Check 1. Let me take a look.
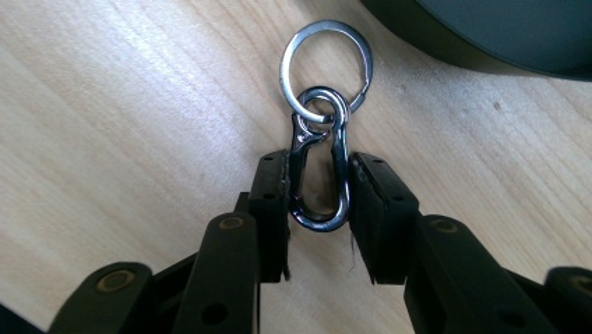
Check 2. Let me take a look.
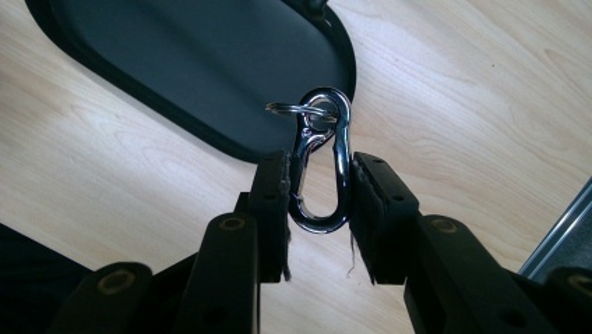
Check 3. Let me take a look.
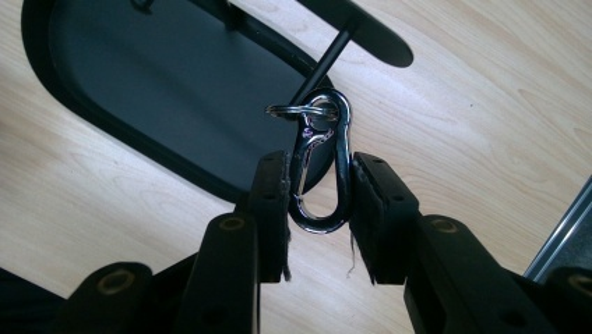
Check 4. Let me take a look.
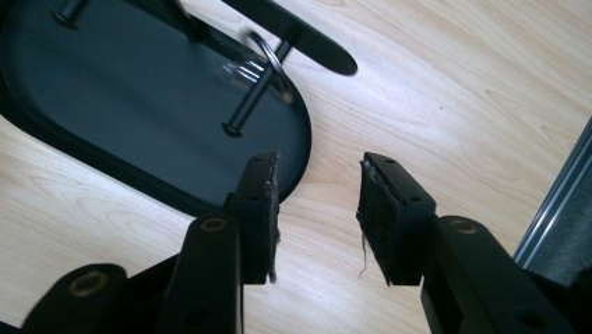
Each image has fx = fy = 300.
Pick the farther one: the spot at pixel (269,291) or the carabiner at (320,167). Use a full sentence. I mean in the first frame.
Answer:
Checking the spot at pixel (269,291) against the carabiner at (320,167), the farther from the camera turns out to be the spot at pixel (269,291).
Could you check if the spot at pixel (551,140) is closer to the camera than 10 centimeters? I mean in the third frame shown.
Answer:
No
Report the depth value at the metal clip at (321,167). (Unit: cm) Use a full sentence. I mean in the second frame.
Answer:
Looking through the camera, the metal clip at (321,167) is about 30.1 centimeters away.
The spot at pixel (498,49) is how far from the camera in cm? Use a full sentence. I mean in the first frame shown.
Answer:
The distance between the lens and the spot at pixel (498,49) is 9.5 centimeters.
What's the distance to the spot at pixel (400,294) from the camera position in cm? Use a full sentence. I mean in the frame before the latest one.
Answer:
The range from the camera to the spot at pixel (400,294) is 33.0 centimeters.
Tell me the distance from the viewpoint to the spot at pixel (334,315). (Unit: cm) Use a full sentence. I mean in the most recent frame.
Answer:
The distance between the lens and the spot at pixel (334,315) is 32.0 centimeters.
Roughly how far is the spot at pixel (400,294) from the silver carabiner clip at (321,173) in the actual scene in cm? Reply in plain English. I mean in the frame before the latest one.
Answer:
Straight-line distance, the spot at pixel (400,294) to the silver carabiner clip at (321,173): 16.1 centimeters.
